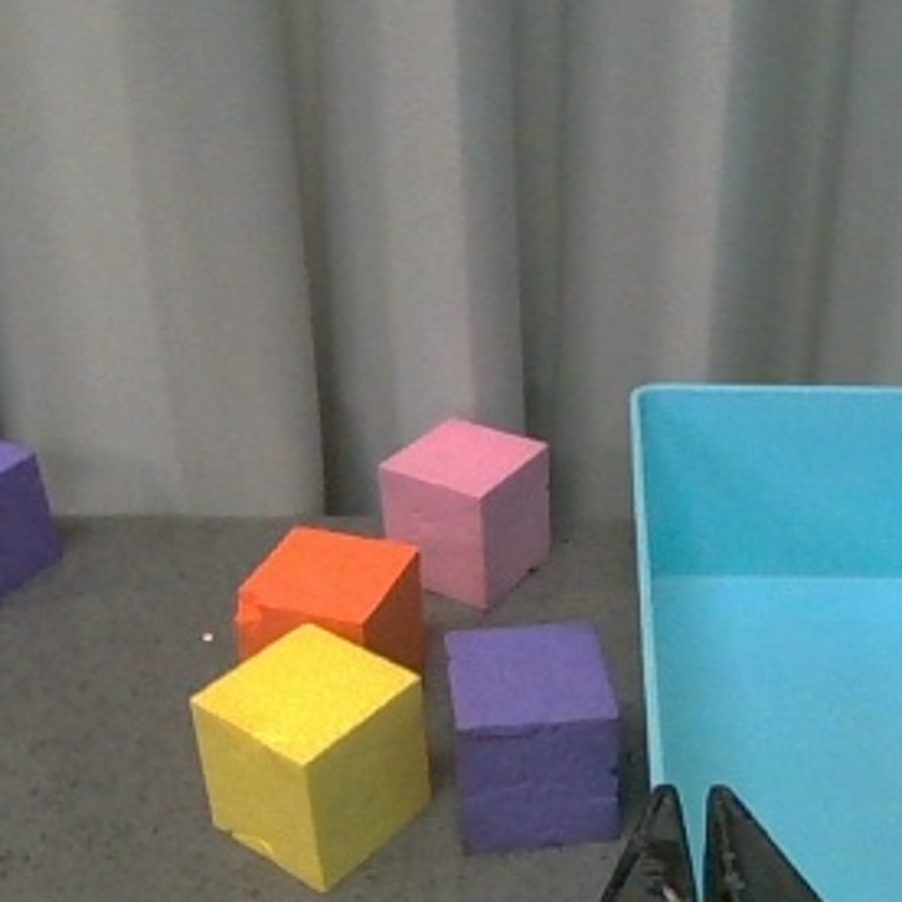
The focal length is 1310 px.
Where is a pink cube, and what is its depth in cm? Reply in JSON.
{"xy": [465, 495], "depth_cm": 60.6}
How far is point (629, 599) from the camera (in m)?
0.64
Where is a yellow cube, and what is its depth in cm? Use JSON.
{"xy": [312, 733], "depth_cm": 44.6}
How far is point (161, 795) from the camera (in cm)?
51.5
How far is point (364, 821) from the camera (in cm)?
47.4
